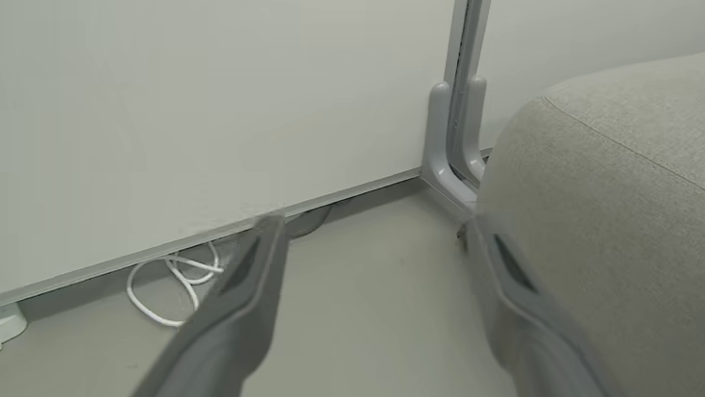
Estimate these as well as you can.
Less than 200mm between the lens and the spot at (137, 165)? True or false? false
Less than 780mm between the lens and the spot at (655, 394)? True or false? true
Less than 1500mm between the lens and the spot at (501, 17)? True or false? true
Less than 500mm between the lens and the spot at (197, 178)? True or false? false
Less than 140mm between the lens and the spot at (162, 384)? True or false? true
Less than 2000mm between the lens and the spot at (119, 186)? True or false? true
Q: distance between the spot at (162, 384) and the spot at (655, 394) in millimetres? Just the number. 489
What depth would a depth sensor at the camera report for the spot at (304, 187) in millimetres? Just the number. 759
